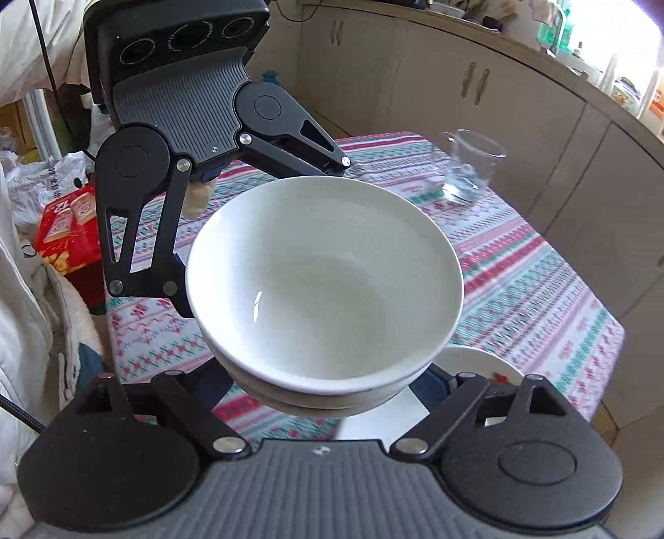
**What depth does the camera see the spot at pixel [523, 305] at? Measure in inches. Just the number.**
12.2

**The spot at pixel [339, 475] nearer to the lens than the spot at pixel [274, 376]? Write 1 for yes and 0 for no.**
1

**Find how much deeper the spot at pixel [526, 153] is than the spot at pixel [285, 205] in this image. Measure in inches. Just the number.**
23.5

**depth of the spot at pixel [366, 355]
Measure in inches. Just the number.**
5.0

